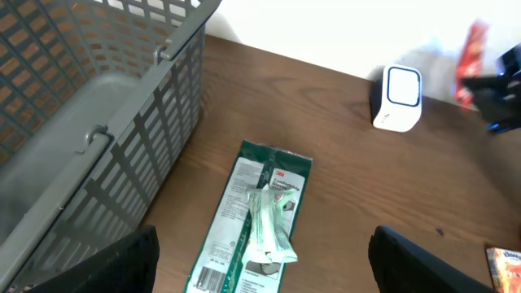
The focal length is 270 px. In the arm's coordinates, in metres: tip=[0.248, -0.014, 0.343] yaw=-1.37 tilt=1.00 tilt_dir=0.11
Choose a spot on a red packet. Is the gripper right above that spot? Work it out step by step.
Red packet: at (469, 69)
Where the gripper would land: (225, 288)
Error right in the picture ≈ 0.323 m
Error up in the picture ≈ 0.278 m
Picture right, in the arm's axes = (cos(yaw), sin(yaw)) = (cos(-1.37), sin(-1.37)) = (0.199, -0.980)
Picture up, in the arm's axes = (-sin(yaw), cos(yaw)) = (0.980, 0.199)
Move = error right * picture right + error up * picture up = 0.323 * (0.199, -0.980) + 0.278 * (0.980, 0.199) = (0.337, -0.261) m
New position = tip + move = (0.248, -0.014) + (0.337, -0.261) = (0.585, -0.275) m
Distance to move = sqrt(0.337^2 + (-0.261)^2) = 0.426 m
Lined up (within 0.02 m)? 0.426 >= 0.02, so no
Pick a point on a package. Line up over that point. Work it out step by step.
Package: at (266, 165)
Where the gripper would land: (225, 288)
Error right in the picture ≈ 0.059 m
Error up in the picture ≈ 0.206 m
Picture right, in the arm's axes = (cos(yaw), sin(yaw)) = (cos(-1.37), sin(-1.37)) = (0.199, -0.980)
Picture up, in the arm's axes = (-sin(yaw), cos(yaw)) = (0.980, 0.199)
Move = error right * picture right + error up * picture up = 0.059 * (0.199, -0.980) + 0.206 * (0.980, 0.199) = (0.214, -0.017) m
New position = tip + move = (0.248, -0.014) + (0.214, -0.017) = (0.462, -0.031) m
Distance to move = sqrt(0.214^2 + (-0.017)^2) = 0.215 m
Lined up to begin with (within 0.02 m)? 0.215 >= 0.02, so no
